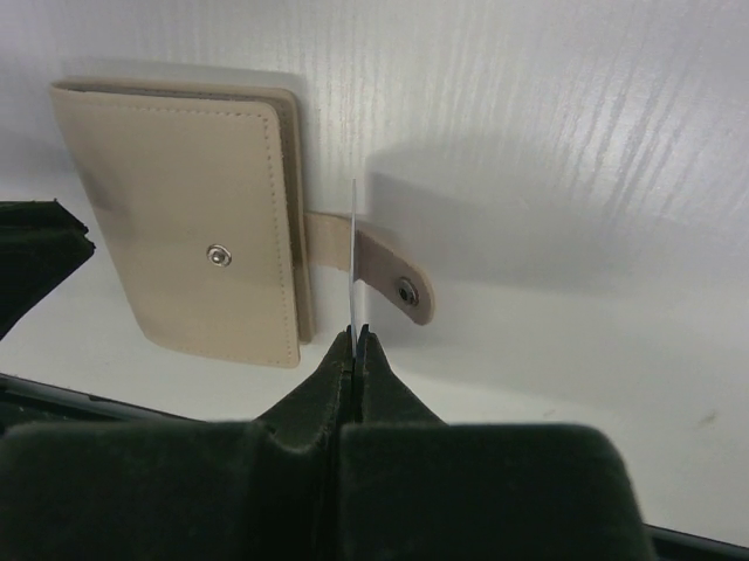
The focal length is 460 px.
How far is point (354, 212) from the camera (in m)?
0.159
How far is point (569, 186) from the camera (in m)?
0.141
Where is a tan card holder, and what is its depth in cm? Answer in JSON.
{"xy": [189, 168], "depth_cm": 14.5}
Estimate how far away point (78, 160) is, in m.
0.153
